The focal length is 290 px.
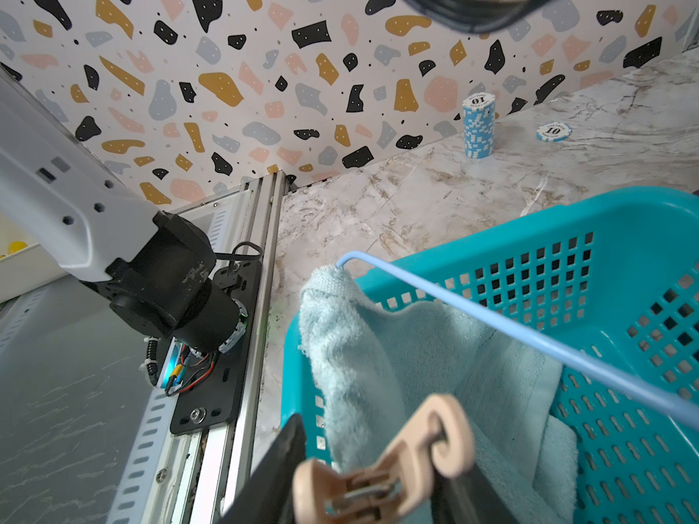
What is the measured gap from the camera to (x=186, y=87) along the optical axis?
1.544 feet

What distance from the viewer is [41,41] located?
1.400ft

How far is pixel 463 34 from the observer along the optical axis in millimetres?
435

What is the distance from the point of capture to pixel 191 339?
310 mm

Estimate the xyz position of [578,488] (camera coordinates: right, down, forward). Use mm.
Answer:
(146, 134, 179)

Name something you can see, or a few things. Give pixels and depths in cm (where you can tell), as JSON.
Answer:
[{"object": "peach clothespin", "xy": [407, 453], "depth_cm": 6.6}, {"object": "pale blue wire hanger", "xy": [543, 340]}, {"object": "pale blue towel", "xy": [384, 353]}]

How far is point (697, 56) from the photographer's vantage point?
0.382 meters

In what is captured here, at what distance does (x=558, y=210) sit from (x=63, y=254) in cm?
34.3

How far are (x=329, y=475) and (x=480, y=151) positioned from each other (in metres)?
0.426

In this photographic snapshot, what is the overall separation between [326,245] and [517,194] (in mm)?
248

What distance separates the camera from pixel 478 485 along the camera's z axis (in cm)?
6.3

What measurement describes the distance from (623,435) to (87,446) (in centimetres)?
48.8

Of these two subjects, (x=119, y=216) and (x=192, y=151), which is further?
(x=192, y=151)

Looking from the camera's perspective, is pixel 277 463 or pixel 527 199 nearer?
pixel 277 463

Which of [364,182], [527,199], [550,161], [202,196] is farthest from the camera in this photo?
[202,196]

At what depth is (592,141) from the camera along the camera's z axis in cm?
35.2

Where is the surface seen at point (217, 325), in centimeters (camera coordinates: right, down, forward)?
(-13.7, 6.2, 31.7)

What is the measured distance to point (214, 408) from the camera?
0.298m
